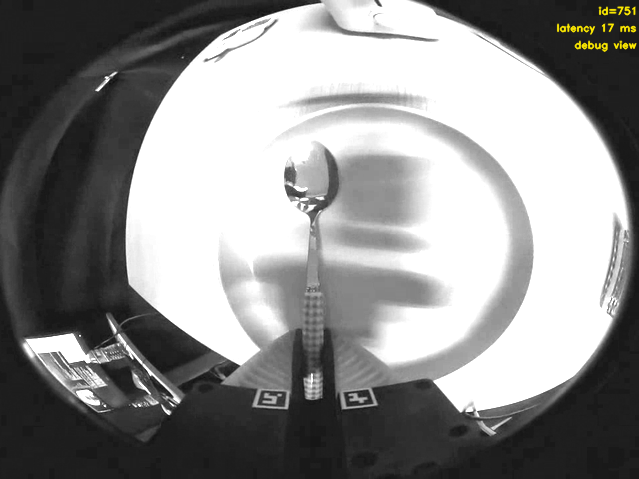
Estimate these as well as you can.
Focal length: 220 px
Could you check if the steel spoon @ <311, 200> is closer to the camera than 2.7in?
no
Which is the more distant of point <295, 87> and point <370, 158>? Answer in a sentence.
Of point <295, 87> and point <370, 158>, the one sitting further away is point <295, 87>.
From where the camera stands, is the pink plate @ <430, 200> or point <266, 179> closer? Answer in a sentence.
Measured from the camera, the closer of the pink plate @ <430, 200> and point <266, 179> is the pink plate @ <430, 200>.
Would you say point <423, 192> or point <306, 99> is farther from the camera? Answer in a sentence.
Between point <306, 99> and point <423, 192>, the one that lies farther from the camera is point <306, 99>.
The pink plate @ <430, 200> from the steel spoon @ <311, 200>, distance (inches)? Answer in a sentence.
Going straight from the pink plate @ <430, 200> to the steel spoon @ <311, 200> covers 3.1in.
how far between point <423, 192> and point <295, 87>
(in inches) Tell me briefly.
As the crow flies, point <423, 192> to point <295, 87> is 6.3in.
